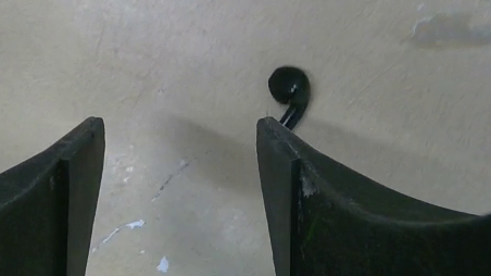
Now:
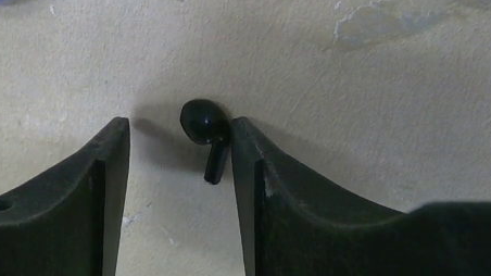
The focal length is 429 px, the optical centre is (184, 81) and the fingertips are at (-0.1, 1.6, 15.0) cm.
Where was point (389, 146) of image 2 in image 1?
[441, 141]
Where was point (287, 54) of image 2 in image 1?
[367, 40]
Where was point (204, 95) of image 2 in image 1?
[286, 61]
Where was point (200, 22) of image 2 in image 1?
out of view
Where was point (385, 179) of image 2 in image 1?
[432, 173]
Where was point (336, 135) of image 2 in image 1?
[395, 121]
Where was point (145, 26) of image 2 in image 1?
out of view
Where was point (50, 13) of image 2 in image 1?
out of view
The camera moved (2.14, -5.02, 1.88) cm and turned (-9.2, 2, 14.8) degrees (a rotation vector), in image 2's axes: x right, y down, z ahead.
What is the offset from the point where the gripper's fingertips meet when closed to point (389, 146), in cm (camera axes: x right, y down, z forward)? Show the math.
Match in image 1: (441, 141)
Lens distortion: small
Without the rotation = (441, 141) rotated by (9.2, -2, -14.8) degrees = (420, 8)
Parallax in y = 8 - 146 = -138 px
Pixels from centre = 8 - 81 = -73 px
Depth = (focal length * move down - pixels from centre * move ahead) / parallax = (429 * (-5.02) - (-73) * 1.88) / (-138) = (-2153.58 - (-137.24)) / (-138) = -2016.34 / (-138) = 14.6 cm
Right of the camera = (x - centre x) * depth / focal length = (389 - 184) * 14.6 / 429 = 7.0 cm
Down from the camera = (y - centre y) * depth / focal length = (146 - 81) * 14.6 / 429 = 2.2 cm
Offset = (right, down, depth) - fingertips = (7.0, 2.2, 14.6) - (-0.1, 1.6, 15.0) = (7.1, 0.6, -0.4) cm
If I closed now, would that point be between the fingertips? no
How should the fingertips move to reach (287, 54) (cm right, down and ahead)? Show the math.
Match in image 1: (367, 40)
Lens distortion: small
Without the rotation = (367, 40) rotated by (9.2, -2, -14.8) degrees = (330, -75)
Parallax in y = -75 - 54 = -129 px
Pixels from centre = -75 - 81 = -156 px
Depth = (focal length * move down - pixels from centre * move ahead) / parallax = (429 * (-5.02) - (-156) * 1.88) / (-129) = (-2153.58 - (-293.28)) / (-129) = -1860.3 / (-129) = 14.4 cm
Right of the camera = (x - centre x) * depth / focal length = (287 - 184) * 14.4 / 429 = 3.5 cm
Down from the camera = (y - centre y) * depth / focal length = (54 - 81) * 14.4 / 429 = -0.9 cm
Offset = (right, down, depth) - fingertips = (3.5, -0.9, 14.4) - (-0.1, 1.6, 15.0) = (3.6, -2.5, -0.6) cm
If I closed now, would that point be between the fingertips? no
